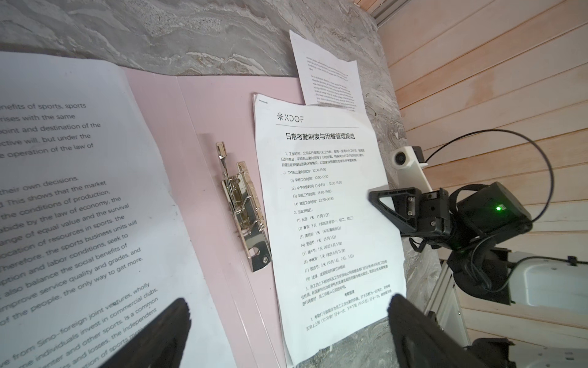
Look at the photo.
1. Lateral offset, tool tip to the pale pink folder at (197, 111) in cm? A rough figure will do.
9 left
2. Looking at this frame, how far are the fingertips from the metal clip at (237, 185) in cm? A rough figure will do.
15
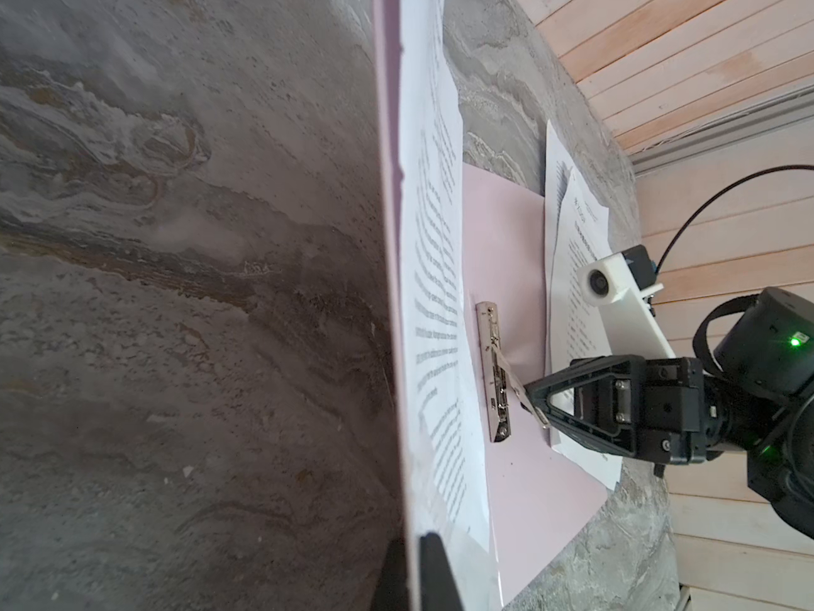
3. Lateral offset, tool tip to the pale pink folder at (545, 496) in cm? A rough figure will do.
12 right
